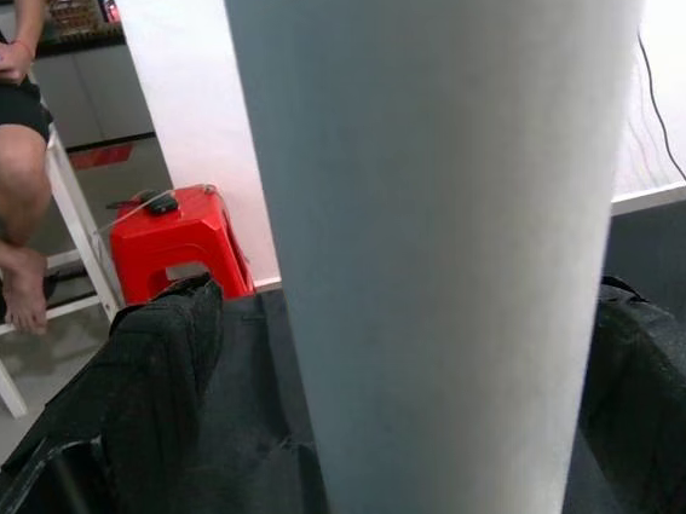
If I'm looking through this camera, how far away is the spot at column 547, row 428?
63 mm
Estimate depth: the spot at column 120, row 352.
73 mm
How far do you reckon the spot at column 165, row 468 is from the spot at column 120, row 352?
19 mm
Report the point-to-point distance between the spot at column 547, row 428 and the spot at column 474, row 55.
47 mm
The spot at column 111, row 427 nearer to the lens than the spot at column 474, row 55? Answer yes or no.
no
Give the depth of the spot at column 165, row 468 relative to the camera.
74 mm
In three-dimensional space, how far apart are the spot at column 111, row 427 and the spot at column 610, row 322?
75 mm
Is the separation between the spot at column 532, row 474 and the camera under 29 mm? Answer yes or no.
no
